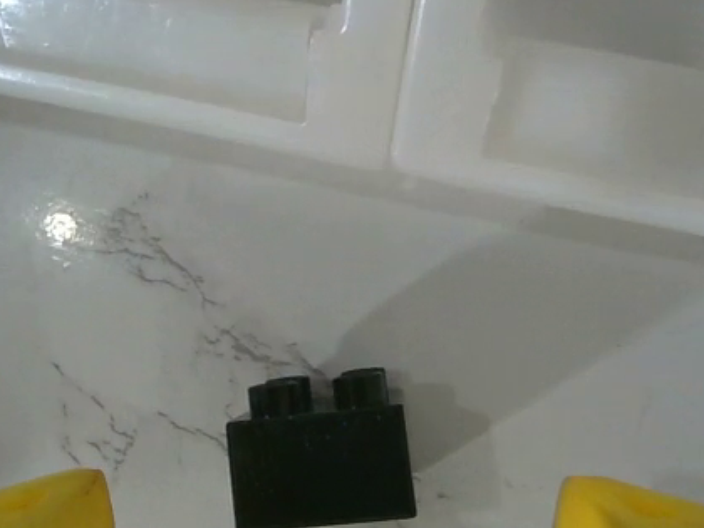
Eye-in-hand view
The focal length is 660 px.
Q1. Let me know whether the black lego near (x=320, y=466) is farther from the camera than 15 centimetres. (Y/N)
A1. N

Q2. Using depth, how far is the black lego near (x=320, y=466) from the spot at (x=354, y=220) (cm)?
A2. Around 6 centimetres.

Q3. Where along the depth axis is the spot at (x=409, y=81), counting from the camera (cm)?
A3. Roughly 10 centimetres from the viewpoint.

